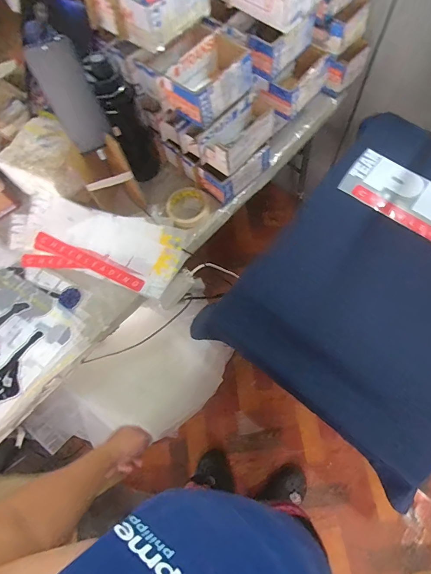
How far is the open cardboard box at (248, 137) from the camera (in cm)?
74.0
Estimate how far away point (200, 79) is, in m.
0.65
